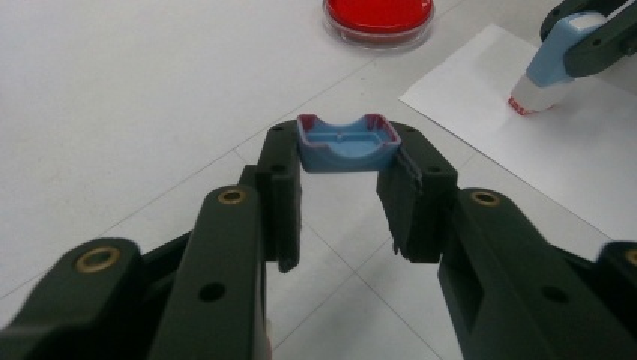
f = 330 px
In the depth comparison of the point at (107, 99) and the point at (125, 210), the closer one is the point at (125, 210).
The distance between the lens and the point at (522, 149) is 17.5 cm.
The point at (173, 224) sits 15.4 cm from the camera.
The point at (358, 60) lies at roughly 21.9 cm from the camera.
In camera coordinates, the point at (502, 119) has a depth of 18.7 cm.
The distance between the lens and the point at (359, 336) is 12.6 cm.
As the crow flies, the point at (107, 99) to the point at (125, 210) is 8.7 cm.
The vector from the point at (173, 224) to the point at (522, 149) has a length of 18.3 cm.
